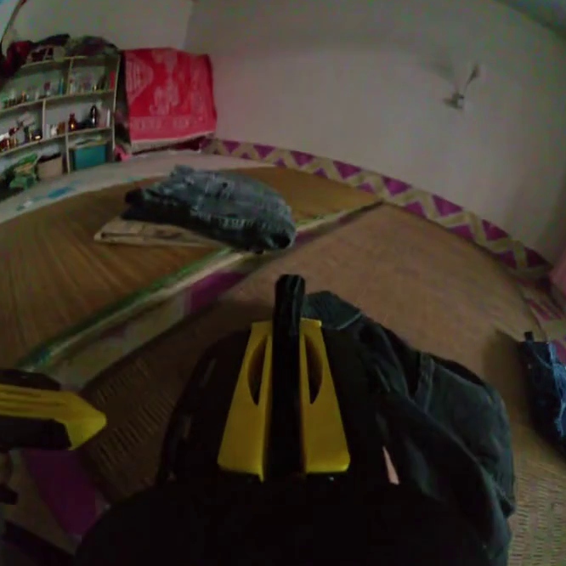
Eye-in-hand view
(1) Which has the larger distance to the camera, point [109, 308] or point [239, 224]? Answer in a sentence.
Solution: Depth comparison of point [109, 308] and point [239, 224]: the farther is point [239, 224].
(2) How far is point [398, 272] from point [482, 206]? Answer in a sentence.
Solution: In the real scene, point [398, 272] and point [482, 206] are separated by 1361 millimetres, point to point.
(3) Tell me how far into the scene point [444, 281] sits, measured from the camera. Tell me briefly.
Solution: The camera is separated from point [444, 281] by 678 millimetres.
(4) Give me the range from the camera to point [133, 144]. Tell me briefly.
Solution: Judging by eye, point [133, 144] is 1690 millimetres from the camera.
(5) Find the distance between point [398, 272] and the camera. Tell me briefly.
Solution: In camera coordinates, point [398, 272] has a depth of 646 millimetres.
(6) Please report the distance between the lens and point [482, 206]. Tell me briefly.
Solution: Measured from the camera, point [482, 206] is 1319 millimetres away.
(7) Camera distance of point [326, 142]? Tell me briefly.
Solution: The distance between the lens and point [326, 142] is 1743 millimetres.
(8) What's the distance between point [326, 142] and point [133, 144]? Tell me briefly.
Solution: As the crow flies, point [326, 142] to point [133, 144] is 1608 millimetres.
